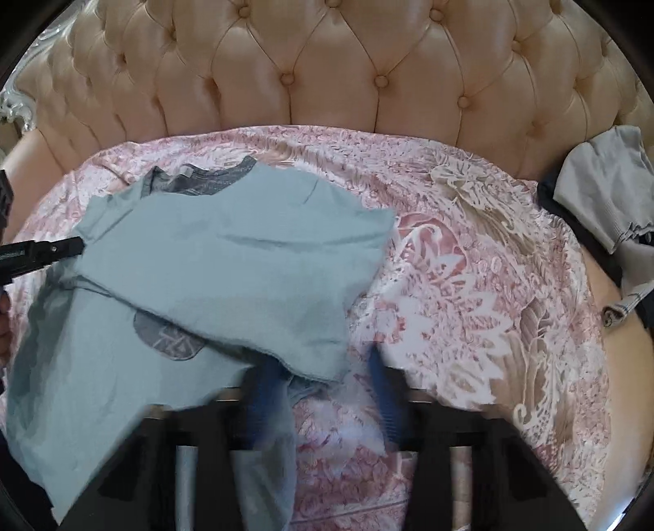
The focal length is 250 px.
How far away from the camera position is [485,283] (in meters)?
0.169

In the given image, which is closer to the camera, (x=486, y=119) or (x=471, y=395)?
(x=471, y=395)

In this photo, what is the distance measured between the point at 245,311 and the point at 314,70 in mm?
354

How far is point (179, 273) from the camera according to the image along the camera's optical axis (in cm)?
15.2

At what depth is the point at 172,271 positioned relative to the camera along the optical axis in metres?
0.154

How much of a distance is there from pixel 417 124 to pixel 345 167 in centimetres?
21.0

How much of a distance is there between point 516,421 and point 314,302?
0.528ft

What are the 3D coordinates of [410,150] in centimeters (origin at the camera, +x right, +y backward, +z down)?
(10.9, -27.7, -16.4)

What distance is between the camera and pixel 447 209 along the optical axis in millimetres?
215

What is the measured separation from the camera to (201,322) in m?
0.132

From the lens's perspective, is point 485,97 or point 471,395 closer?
point 471,395

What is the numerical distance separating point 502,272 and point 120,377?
30.0cm

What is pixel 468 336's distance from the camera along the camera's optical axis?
0.482ft

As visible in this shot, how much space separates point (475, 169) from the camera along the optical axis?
28.0 cm

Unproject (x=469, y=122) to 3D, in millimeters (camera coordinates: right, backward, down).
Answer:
(227, -293, -248)

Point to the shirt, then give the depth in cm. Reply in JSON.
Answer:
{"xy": [228, 262], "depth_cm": 15.7}

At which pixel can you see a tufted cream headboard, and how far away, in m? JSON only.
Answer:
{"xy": [327, 74], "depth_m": 0.279}

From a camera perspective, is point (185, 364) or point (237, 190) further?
point (237, 190)

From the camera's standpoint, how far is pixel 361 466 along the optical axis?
10.5cm
